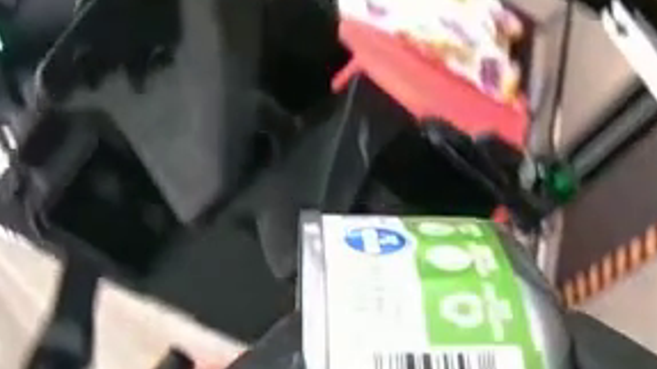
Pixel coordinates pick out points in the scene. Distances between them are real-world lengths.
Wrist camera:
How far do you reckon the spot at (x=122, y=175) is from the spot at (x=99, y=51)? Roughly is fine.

About 6 cm

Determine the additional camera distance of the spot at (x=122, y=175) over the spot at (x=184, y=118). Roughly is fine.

About 5 cm

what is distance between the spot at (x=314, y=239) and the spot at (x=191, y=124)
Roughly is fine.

About 9 cm

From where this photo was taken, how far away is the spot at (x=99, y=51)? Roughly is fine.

About 18 cm

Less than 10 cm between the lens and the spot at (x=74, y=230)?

Nope

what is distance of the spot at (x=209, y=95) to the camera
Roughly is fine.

About 17 cm

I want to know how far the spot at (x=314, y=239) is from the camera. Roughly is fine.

About 10 cm

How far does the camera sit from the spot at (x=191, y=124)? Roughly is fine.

About 18 cm

